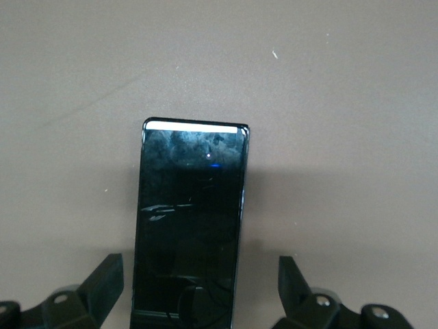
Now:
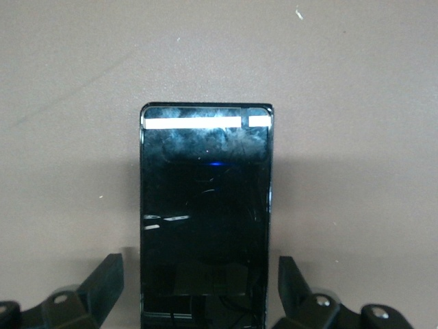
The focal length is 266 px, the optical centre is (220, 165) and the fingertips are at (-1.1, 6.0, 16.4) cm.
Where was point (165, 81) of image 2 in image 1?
[164, 100]
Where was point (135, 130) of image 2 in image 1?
[137, 138]
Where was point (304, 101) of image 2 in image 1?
[276, 123]
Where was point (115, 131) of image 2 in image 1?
[121, 138]
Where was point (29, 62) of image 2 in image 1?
[56, 77]
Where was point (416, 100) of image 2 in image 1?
[364, 128]
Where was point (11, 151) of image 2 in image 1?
[36, 148]
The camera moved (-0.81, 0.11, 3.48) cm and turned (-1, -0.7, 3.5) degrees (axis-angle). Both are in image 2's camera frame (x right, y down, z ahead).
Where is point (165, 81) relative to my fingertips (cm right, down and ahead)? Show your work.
In image 1: (164, 100)
Lens distortion: small
Without the rotation = (164, 100) rotated by (1, 0.7, -3.5) degrees = (163, 99)
Disparity in y = 99 − 81 = 18 px
Pixels from centre = 99 − 165 = -66 px
Depth = (focal length × move down − pixels from centre × move ahead) / disparity = (266 × 0.11 − (-66) × 3.48) / 18 = (29.26 − (-229.68)) / 18 = 258.94 / 18 = 14.4 cm
Right of the camera = (x − centre x) × depth / focal length = (165 − 220) × 14.4 / 266 = -3.0 cm
Down from the camera = (y − centre y) × depth / focal length = (81 − 165) × 14.4 / 266 = -4.5 cm
Offset = (right, down, depth) − fingertips = (-3.0, -4.5, 14.4) − (-1.1, 6.0, 16.4) = (-1.9, -10.5, -2.0) cm
Would closing now pinch that exact spot? no
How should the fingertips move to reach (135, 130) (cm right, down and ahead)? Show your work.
In image 1: (137, 138)
Lens distortion: small
Without the rotation = (137, 138) rotated by (1, 0.7, -3.5) degrees = (139, 138)
Disparity in y = 138 − 130 = 8 px, too small to triangulate
Estimated depth ≈ 14.8 cm
Right of the camera = (x − centre x) × depth / focal length = (135 − 220) × 14.8 / 266 = -4.7 cm
Down from the camera = (y − centre y) × depth / focal length = (130 − 165) × 14.8 / 266 = -1.9 cm
Offset = (right, down, depth) − fingertips = (-4.7, -1.9, 14.8) − (-1.1, 6.0, 16.4) = (-3.6, -7.9, -1.6) cm
Would closing now pinch that exact spot? no
